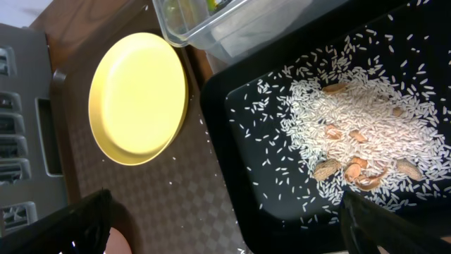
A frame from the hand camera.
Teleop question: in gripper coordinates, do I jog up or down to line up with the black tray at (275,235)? It's down.
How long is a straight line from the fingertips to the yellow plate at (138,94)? I estimate 27.9 centimeters.
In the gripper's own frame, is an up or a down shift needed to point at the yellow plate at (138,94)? Shift down.
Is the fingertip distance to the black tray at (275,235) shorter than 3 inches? No.
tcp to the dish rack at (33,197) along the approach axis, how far 19.8 centimeters ahead.
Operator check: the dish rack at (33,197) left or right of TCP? That's left.
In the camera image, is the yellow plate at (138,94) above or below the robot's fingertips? The yellow plate at (138,94) appears above the robot's fingertips in the camera image.
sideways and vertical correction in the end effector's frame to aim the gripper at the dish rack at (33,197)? Shift 29.5 centimeters to the left and 17.5 centimeters down.
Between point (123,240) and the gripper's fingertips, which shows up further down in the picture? Point (123,240) is further down in the picture.
